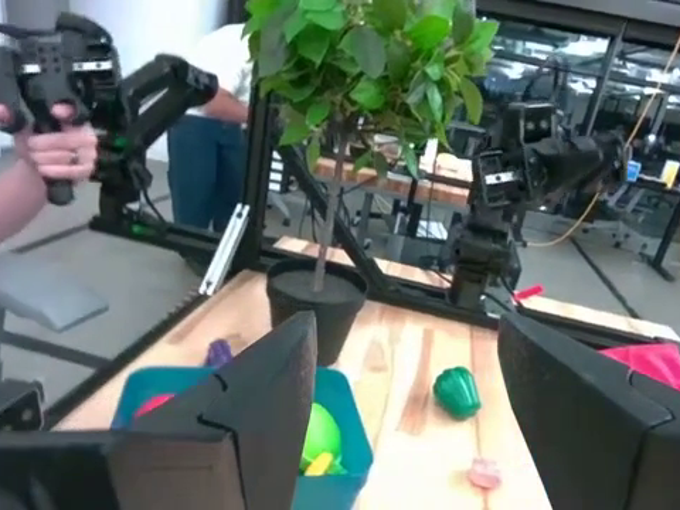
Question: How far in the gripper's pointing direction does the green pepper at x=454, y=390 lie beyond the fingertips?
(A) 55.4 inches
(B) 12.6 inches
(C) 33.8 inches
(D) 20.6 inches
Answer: B

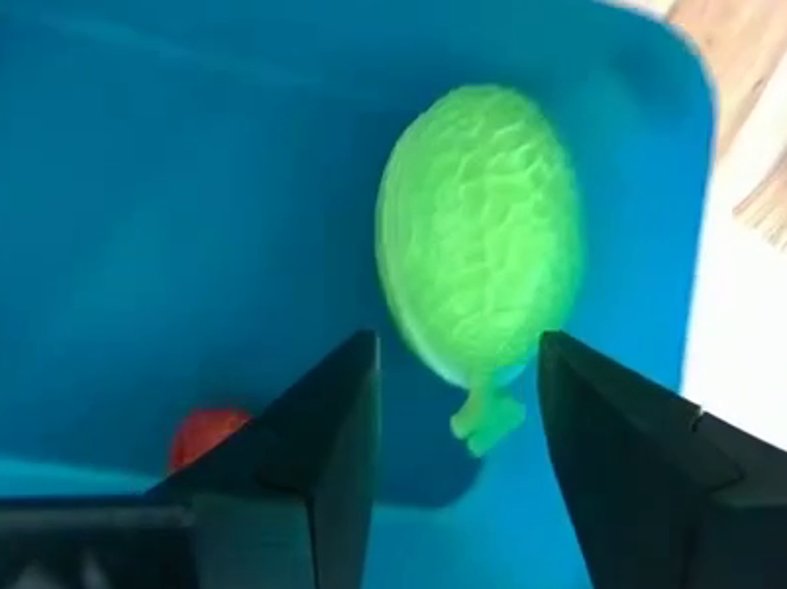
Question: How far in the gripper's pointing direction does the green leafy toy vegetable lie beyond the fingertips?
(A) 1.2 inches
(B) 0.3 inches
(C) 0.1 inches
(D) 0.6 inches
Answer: A

